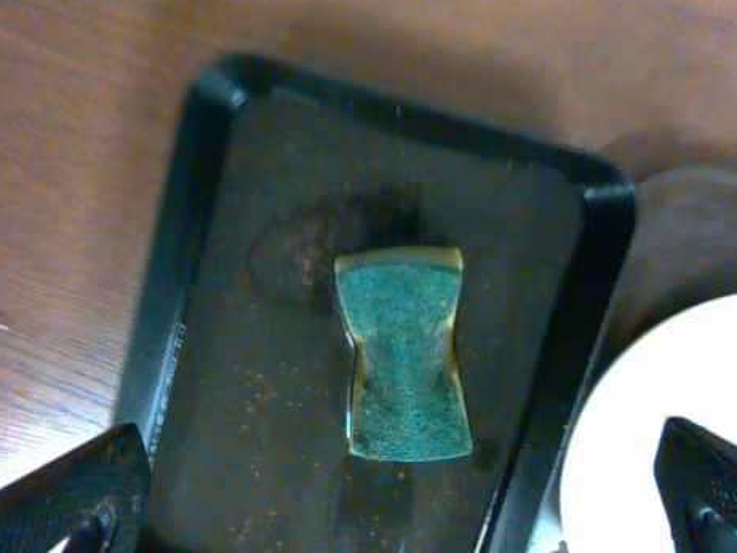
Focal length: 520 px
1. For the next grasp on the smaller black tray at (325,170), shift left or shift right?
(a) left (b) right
a
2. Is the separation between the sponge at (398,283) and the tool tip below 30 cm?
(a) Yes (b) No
a
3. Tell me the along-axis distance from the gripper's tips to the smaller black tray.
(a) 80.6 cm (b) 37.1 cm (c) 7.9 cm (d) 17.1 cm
d
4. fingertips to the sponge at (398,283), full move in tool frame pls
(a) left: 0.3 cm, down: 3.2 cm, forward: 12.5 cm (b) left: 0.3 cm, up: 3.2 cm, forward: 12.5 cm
a
